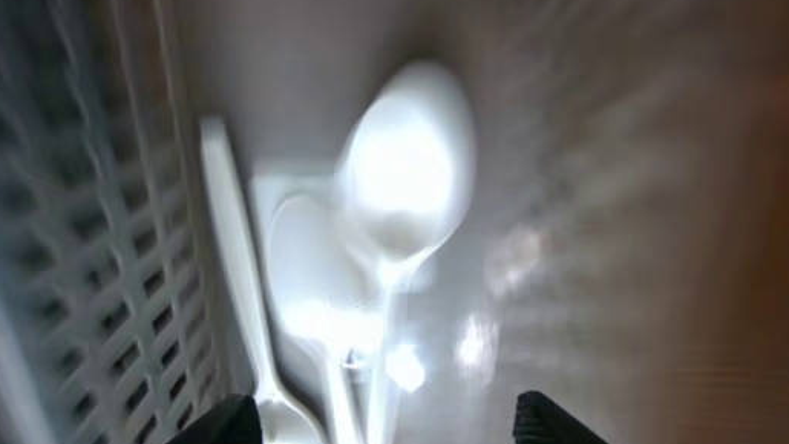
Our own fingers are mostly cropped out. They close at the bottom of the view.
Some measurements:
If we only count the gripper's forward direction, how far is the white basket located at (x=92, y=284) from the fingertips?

1.3 in

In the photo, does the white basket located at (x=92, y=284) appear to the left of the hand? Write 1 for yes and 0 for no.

1

